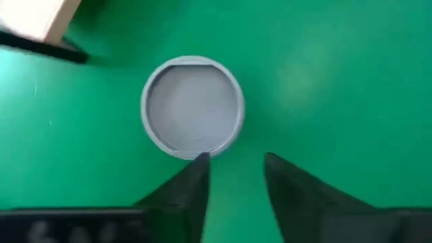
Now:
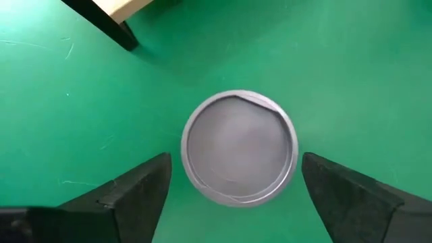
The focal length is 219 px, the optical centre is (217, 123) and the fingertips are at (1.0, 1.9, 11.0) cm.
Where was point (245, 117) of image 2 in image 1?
[188, 80]
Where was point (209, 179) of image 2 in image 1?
[179, 144]
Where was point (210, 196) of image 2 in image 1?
[183, 155]
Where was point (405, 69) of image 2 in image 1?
out of view
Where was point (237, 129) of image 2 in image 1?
[185, 92]
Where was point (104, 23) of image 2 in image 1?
[46, 49]
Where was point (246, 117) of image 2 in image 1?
[189, 80]
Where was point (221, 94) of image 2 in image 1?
[160, 68]
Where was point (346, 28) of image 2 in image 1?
out of view
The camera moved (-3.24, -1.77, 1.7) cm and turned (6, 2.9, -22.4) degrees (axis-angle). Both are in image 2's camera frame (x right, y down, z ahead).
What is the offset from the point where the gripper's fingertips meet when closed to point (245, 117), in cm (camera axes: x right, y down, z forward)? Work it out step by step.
In image 1: (188, 80)
Lens distortion: small
Corrected for the turn = (188, 80) rotated by (-6, -2.9, 22.4) degrees = (192, 93)
Parallax in x = 192 - 245 = -53 px
Pixels from centre = 192 - 217 = -25 px
Depth = (focal length × move right - pixels from centre × move ahead) / parallax = (219 × (-3.24) - (-25) × 1.7) / (-53) = (-709.56 - (-42.5)) / (-53) = -667.06 / (-53) = 12.6 cm
Right of the camera = (x - centre x) × depth / focal length = (245 - 217) × 12.6 / 219 = 1.6 cm
Down from the camera = (y - centre y) × depth / focal length = (117 - 123) × 12.6 / 219 = -0.3 cm
Offset = (right, down, depth) - fingertips = (1.6, -0.3, 12.6) - (1.0, 1.9, 11.0) = (0.6, -2.2, 1.6) cm
Between the fingers? no
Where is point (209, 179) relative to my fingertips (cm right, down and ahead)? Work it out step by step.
In image 1: (179, 144)
Lens distortion: small
Corrected for the turn = (179, 144) rotated by (-6, -2.9, 22.4) degrees = (157, 148)
Parallax in x = 157 - 209 = -52 px
Pixels from centre = 157 - 217 = -60 px
Depth = (focal length × move right - pixels from centre × move ahead) / parallax = (219 × (-3.24) - (-60) × 1.7) / (-52) = (-709.56 - (-102)) / (-52) = -607.56 / (-52) = 11.7 cm
Right of the camera = (x - centre x) × depth / focal length = (209 - 217) × 11.7 / 219 = -0.4 cm
Down from the camera = (y - centre y) × depth / focal length = (179 - 123) × 11.7 / 219 = 3.0 cm
Offset = (right, down, depth) - fingertips = (-0.4, 3.0, 11.7) - (1.0, 1.9, 11.0) = (-1.4, 1.1, 0.7) cm
Between the fingers? maybe
